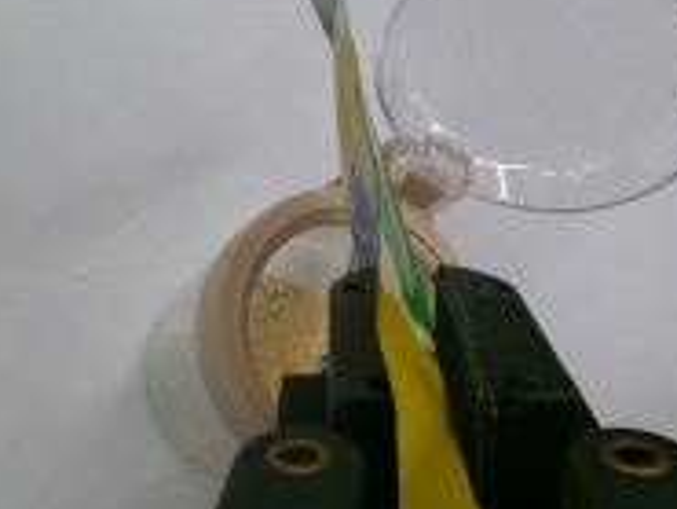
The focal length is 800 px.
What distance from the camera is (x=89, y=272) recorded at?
27.7 cm

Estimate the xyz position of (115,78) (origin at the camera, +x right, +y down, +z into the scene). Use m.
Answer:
(-0.082, -0.064, 0.299)

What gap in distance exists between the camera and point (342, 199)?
0.713ft

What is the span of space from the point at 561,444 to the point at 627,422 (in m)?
0.30

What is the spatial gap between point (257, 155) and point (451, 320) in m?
0.23

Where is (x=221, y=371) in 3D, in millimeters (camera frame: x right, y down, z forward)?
(-29, 29, 195)

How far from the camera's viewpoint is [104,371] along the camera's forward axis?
270 millimetres

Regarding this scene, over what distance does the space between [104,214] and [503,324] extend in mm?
215

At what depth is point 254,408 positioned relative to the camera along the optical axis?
19.5cm

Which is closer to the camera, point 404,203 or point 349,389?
point 349,389

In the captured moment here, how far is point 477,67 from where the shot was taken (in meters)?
0.20

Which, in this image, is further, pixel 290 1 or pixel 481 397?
pixel 290 1

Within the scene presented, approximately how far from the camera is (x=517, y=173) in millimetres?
217

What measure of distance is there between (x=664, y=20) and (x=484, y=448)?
12.5cm

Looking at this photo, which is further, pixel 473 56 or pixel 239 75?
pixel 239 75

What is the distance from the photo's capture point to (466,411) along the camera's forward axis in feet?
0.29

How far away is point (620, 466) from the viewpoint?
0.237 feet

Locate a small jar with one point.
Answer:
(265, 331)
